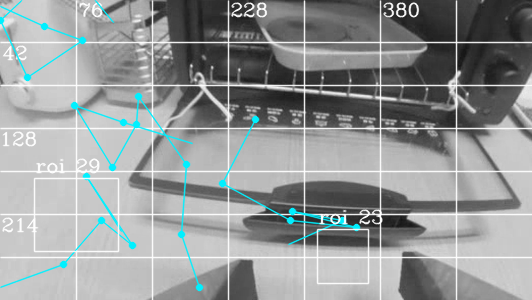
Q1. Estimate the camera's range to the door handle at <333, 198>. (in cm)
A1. 20.2 centimeters

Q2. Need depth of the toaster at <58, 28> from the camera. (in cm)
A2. 25.5 centimeters

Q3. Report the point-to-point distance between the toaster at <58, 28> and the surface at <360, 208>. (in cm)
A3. 32.7 centimeters

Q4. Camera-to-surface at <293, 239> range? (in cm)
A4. 22.9 centimeters

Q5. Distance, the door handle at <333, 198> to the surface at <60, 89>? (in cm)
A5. 31.3 centimeters

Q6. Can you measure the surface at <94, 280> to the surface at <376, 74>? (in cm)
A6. 32.7 centimeters

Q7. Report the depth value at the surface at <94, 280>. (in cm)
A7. 19.7 centimeters

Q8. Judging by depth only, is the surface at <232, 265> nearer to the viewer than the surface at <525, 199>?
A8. Yes

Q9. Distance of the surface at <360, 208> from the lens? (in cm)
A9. 19.6 centimeters

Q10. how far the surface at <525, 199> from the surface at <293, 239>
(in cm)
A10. 22.9 centimeters

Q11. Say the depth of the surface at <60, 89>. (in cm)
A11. 30.7 centimeters

